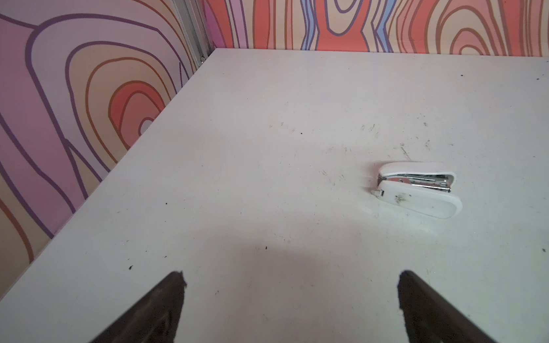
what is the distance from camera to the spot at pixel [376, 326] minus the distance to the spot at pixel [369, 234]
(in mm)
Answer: -34 millimetres
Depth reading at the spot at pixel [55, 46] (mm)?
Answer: 245 millimetres
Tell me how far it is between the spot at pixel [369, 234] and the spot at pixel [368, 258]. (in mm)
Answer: 19 millimetres
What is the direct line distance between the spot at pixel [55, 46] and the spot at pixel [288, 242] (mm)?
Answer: 307 millimetres
